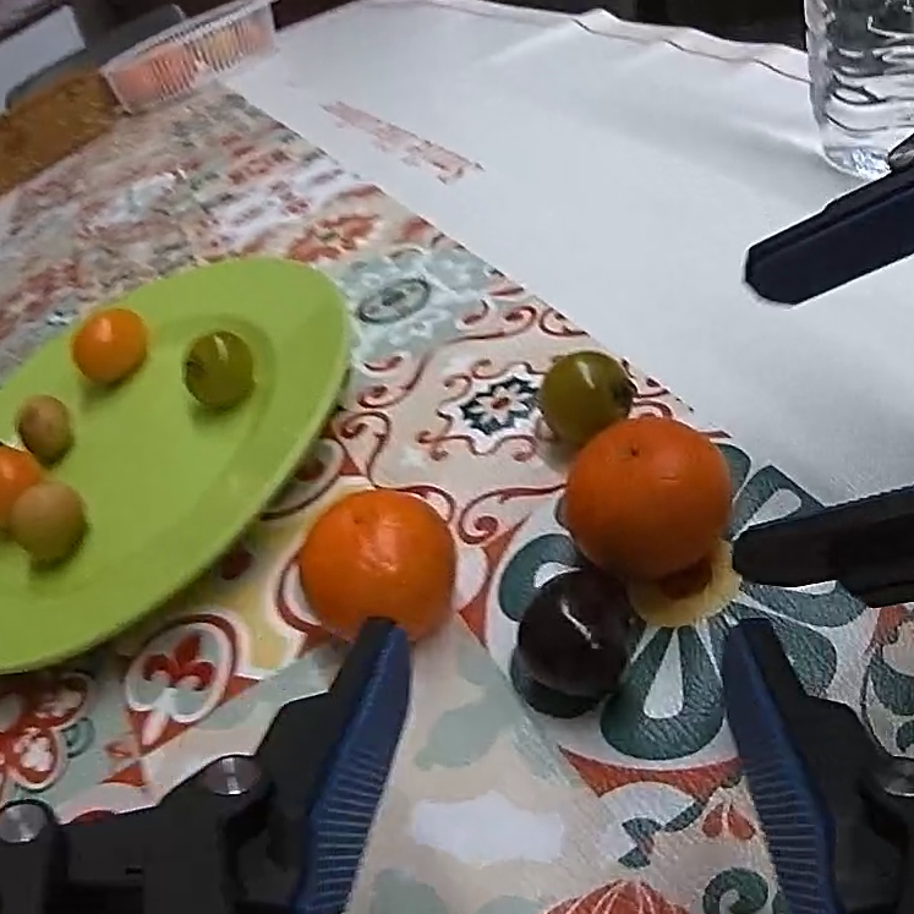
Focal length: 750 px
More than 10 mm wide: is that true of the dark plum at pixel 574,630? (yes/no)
yes
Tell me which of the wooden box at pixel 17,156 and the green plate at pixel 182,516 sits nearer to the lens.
the green plate
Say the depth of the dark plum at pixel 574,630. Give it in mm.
155 mm
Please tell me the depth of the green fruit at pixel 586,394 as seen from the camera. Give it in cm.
20.9 cm
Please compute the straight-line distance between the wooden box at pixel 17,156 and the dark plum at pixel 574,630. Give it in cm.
100.3 cm
